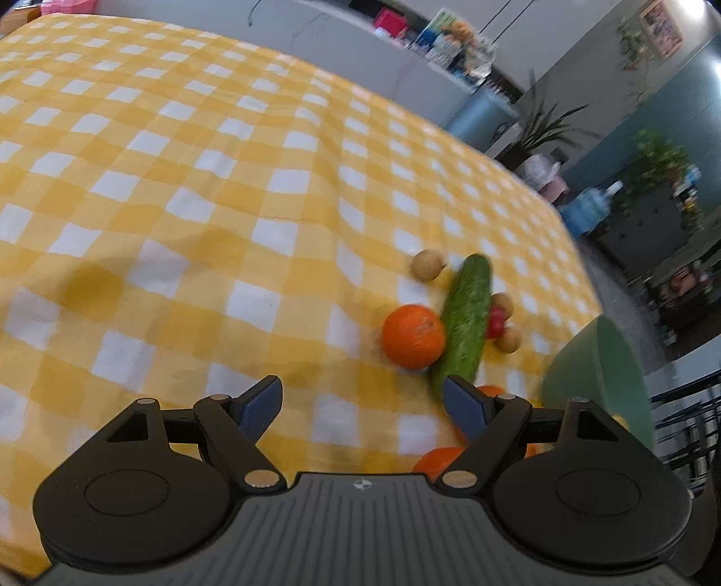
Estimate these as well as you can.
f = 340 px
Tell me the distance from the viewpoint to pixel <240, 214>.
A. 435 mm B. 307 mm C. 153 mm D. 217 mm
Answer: D.
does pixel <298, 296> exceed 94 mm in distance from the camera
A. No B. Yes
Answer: B.
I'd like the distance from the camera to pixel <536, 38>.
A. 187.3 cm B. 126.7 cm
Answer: B.
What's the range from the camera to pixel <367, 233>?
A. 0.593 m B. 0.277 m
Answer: B.
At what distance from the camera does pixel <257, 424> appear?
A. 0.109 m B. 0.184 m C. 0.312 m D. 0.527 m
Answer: A.
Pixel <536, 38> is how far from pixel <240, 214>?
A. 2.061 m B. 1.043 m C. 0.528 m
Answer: A.
